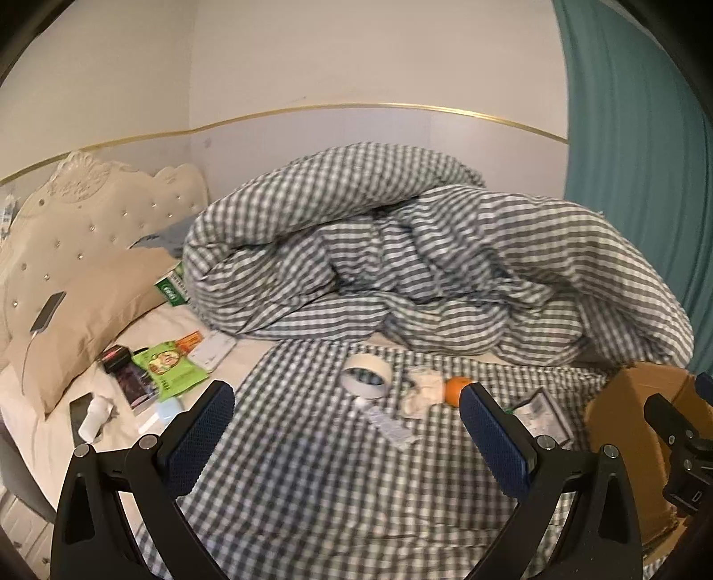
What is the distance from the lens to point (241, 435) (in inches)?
14.05

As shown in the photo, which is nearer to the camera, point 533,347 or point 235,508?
point 235,508

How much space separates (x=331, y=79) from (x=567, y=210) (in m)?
1.210

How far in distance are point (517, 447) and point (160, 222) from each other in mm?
1484

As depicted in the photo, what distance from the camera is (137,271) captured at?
0.626 metres

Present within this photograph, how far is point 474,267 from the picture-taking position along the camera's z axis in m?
0.431

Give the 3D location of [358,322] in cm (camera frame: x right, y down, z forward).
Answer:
(2.5, 3.3, 53.4)

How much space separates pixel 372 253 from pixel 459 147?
936 mm

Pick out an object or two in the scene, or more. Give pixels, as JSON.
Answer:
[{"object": "headboard", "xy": [89, 214]}, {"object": "phone", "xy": [48, 311]}]

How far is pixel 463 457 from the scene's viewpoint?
0.324 metres

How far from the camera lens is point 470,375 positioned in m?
0.463

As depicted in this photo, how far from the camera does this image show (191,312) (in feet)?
2.133

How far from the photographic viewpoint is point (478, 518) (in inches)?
9.39

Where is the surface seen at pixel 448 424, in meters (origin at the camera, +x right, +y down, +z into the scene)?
(0.159, 0.186, 0.382)

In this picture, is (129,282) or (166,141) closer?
(129,282)

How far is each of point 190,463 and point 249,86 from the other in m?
1.633

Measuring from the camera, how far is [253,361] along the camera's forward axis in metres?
0.510

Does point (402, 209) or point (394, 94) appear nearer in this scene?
point (402, 209)
